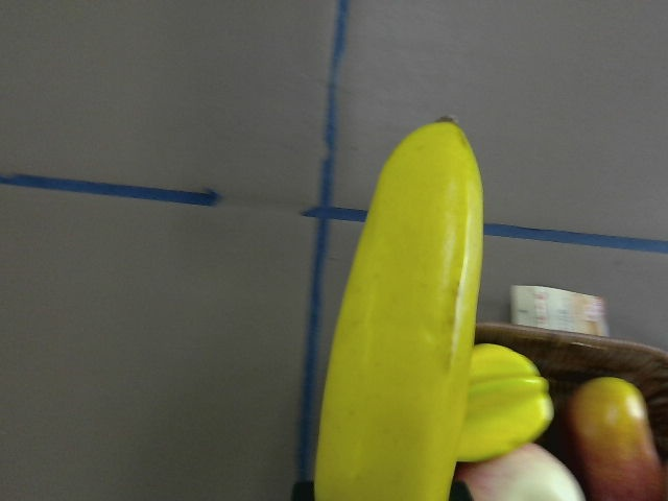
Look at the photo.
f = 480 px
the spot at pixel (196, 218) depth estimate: 15.7 inches.
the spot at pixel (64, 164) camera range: 15.9 inches.
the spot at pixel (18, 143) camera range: 16.0 inches.
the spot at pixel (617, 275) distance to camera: 15.6 inches.
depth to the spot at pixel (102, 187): 15.8 inches.
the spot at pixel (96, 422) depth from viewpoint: 14.7 inches.
